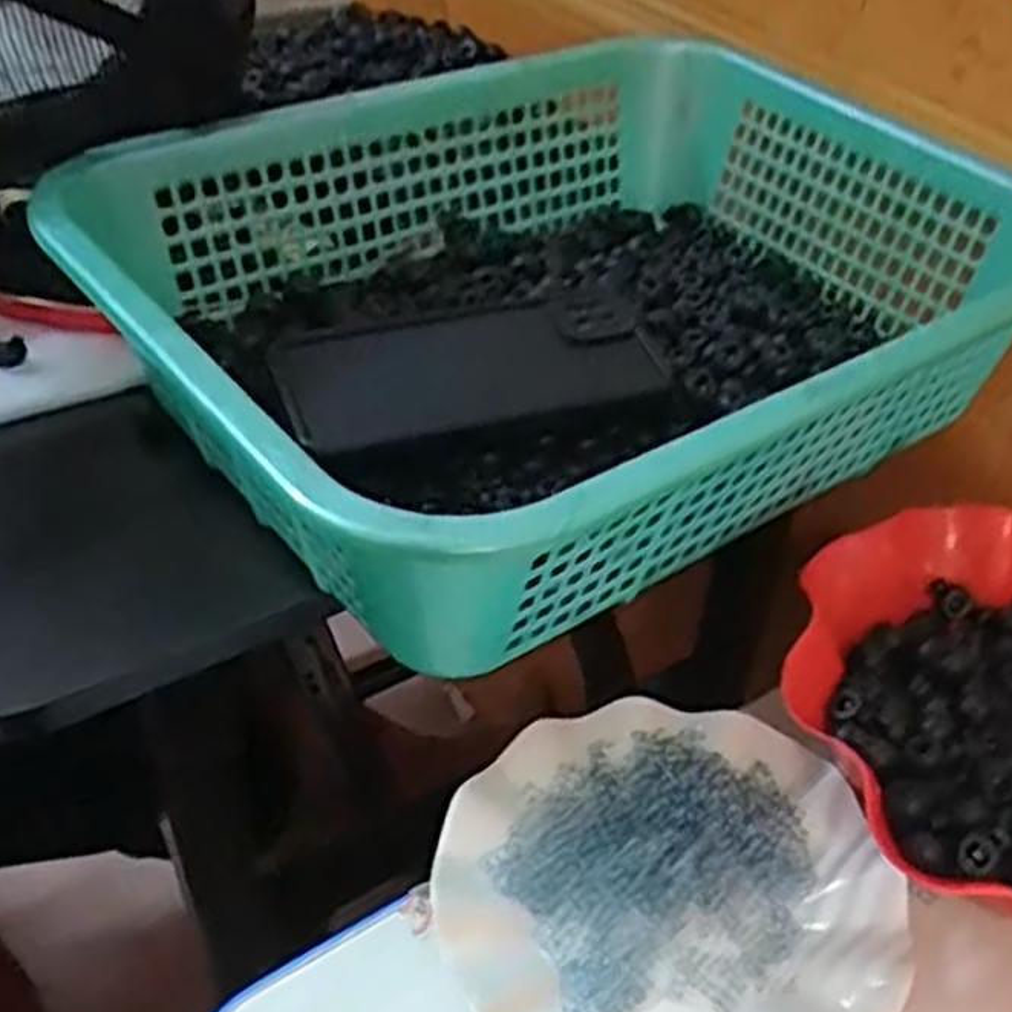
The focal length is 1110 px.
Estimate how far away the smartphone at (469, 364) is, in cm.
48.6
